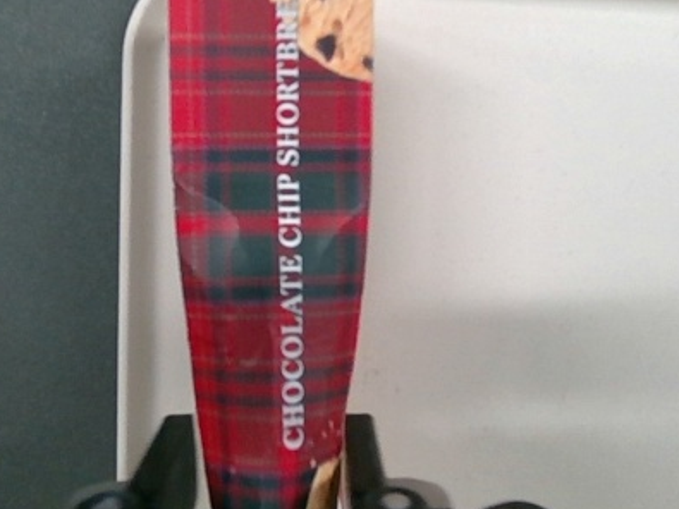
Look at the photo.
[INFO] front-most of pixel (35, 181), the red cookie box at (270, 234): the red cookie box at (270, 234)
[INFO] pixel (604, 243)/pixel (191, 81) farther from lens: pixel (604, 243)
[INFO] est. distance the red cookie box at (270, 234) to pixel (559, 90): 14.6 cm
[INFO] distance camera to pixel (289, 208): 11.9 cm
